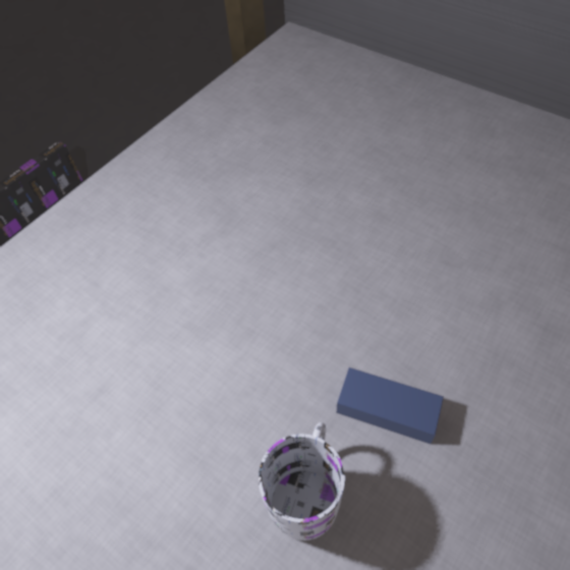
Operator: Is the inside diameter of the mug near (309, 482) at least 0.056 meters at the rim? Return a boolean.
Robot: true
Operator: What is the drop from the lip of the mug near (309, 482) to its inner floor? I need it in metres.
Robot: 0.122
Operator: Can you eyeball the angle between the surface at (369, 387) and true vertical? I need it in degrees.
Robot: 90
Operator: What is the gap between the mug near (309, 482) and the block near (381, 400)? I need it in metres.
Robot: 0.052
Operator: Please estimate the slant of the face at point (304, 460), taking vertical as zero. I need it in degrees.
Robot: 2
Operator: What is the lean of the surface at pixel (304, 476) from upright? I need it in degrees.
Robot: 89
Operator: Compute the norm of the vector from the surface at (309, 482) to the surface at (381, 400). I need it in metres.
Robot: 0.145
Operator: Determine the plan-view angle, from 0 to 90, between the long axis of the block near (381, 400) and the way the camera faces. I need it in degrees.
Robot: 65
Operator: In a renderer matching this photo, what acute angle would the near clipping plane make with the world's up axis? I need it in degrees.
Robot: 55
